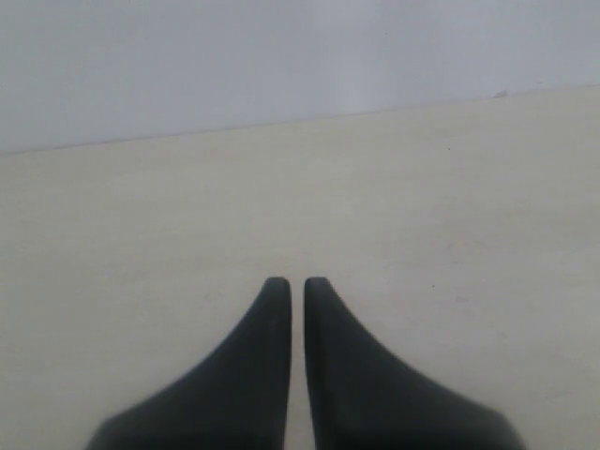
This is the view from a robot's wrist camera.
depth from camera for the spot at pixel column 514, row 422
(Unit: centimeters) 28.5 centimeters
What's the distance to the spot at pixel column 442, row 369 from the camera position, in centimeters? 31.6 centimeters
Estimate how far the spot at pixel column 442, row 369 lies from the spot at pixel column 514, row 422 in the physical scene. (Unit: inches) 2.0 inches
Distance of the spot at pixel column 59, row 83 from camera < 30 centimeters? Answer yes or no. no
